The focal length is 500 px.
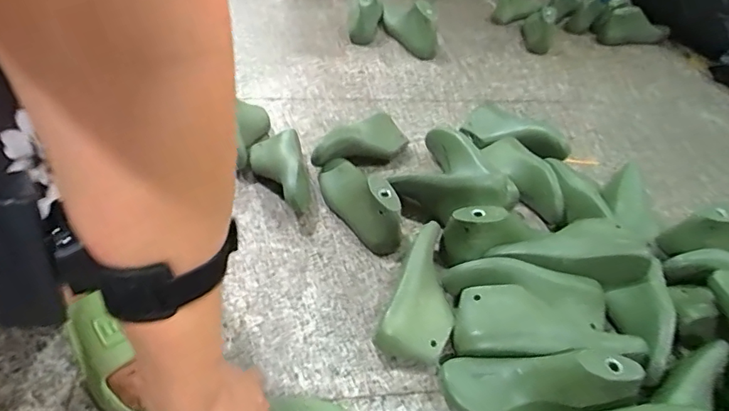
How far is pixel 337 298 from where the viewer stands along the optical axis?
59.3 cm

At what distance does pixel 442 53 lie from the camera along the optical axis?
111.7cm

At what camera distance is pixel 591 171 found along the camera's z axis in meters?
0.85

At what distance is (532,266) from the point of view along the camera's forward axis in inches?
22.55

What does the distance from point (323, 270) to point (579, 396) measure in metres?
0.31

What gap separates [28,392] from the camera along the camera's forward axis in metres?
0.48

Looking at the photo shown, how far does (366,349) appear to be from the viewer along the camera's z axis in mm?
546

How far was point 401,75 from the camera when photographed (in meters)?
1.03

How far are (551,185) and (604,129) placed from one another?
1.117 feet

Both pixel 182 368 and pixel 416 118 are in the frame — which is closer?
pixel 182 368

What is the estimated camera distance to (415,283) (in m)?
0.56

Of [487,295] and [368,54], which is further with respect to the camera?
[368,54]

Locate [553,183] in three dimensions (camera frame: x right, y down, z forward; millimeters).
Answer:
(270, -32, 711)

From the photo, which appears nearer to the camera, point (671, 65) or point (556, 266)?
point (556, 266)

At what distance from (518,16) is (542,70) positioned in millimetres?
237

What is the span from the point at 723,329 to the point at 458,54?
2.433ft

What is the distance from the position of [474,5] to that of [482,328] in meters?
1.04

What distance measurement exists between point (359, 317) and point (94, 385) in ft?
0.90

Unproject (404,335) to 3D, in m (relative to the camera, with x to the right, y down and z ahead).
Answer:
(0.043, 0.137, 0.522)

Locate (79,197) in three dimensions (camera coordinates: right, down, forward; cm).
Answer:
(-11.3, -0.3, 19.7)

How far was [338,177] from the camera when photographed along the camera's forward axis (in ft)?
2.36

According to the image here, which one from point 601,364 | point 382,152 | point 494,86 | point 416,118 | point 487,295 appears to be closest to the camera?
point 601,364

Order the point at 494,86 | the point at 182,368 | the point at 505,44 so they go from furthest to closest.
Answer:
the point at 505,44, the point at 494,86, the point at 182,368
